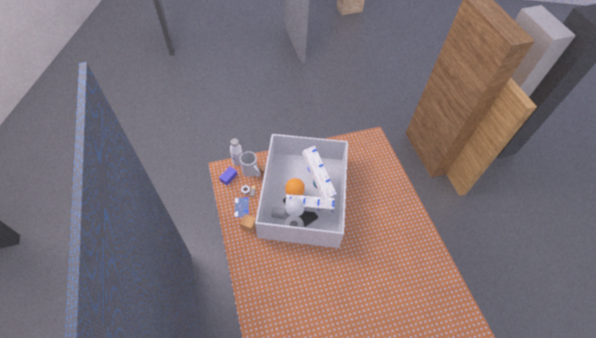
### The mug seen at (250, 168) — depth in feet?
Roughly 4.8 feet

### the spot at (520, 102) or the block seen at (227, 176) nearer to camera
The block seen at (227, 176)

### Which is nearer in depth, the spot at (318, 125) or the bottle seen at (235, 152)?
The bottle seen at (235, 152)

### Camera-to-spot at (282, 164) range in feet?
Roughly 5.1 feet

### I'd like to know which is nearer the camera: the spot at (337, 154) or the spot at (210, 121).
The spot at (337, 154)

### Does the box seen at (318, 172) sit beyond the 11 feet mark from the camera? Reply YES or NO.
NO

